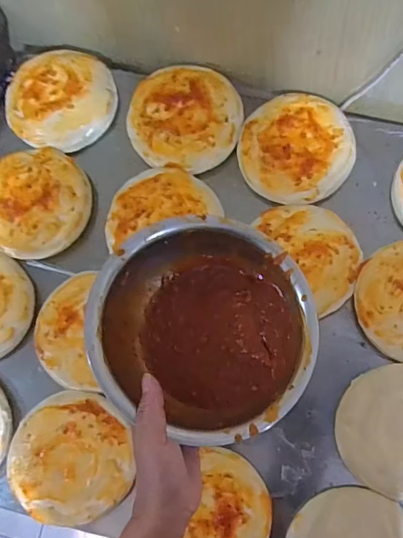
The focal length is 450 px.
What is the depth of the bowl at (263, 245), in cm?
41.7
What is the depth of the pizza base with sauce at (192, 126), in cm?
59.6
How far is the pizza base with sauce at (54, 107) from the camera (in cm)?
60.7
